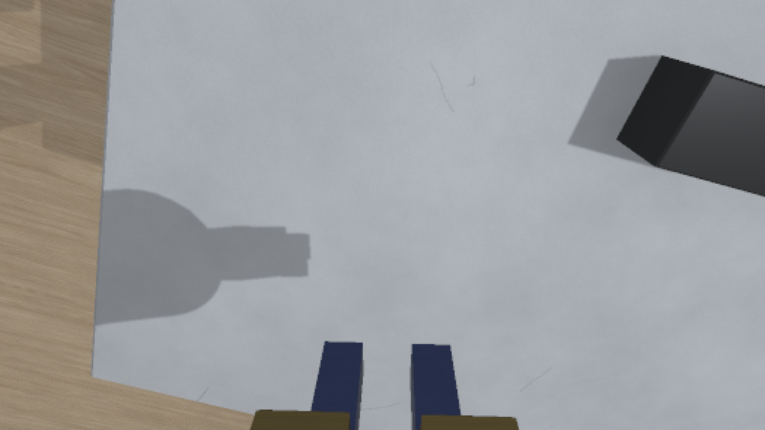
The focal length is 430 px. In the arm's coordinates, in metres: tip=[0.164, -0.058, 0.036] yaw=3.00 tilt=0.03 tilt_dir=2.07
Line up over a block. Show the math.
Block: at (722, 127)
Where the gripper would land: (387, 230)
Error right in the picture: about 0.106 m
Error up in the picture: about 0.059 m
Picture right, in the arm's axes = (cos(yaw), sin(yaw)) = (cos(3.00), sin(3.00)) = (-0.990, 0.141)
Picture up, in the arm's axes = (-sin(yaw), cos(yaw)) = (-0.141, -0.990)
Move = error right * picture right + error up * picture up = 0.106 * (-0.990, 0.141) + 0.059 * (-0.141, -0.990) = (-0.113, -0.043) m
Goal = tip + move = (0.164, -0.058) + (-0.113, -0.043) = (0.051, -0.101) m
Length of the move = sqrt((-0.113)^2 + (-0.043)^2) = 0.121 m
Lined up to begin with (within 0.02 m)? 0.121 >= 0.02, so no
